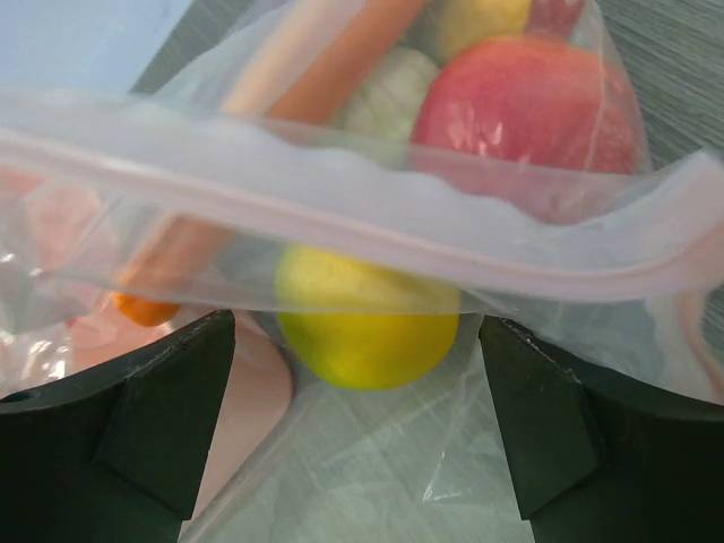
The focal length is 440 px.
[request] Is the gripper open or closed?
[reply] Open
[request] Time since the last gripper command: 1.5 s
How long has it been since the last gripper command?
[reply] It has been 1.5 s since the last gripper command.
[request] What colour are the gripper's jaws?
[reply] Black
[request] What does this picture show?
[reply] A gripper's two dark jaws are positioned around a round item by a clear plastic bag, with other produce-like items nearby.
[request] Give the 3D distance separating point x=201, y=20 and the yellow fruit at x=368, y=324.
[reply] 360 millimeters
